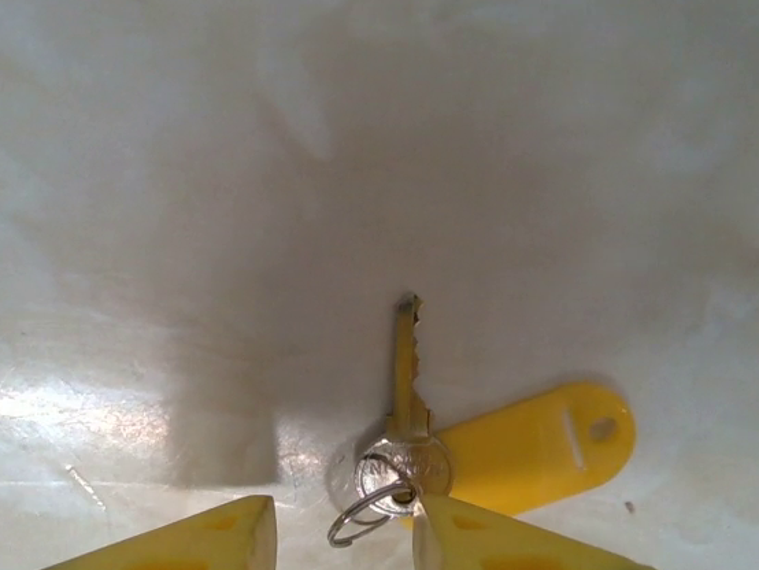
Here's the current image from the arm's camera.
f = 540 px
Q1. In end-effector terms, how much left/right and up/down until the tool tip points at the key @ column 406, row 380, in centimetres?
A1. That's 1.1 centimeters right and 2.0 centimeters up.

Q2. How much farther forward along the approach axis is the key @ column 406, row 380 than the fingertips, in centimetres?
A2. Approximately 1.3 centimeters.

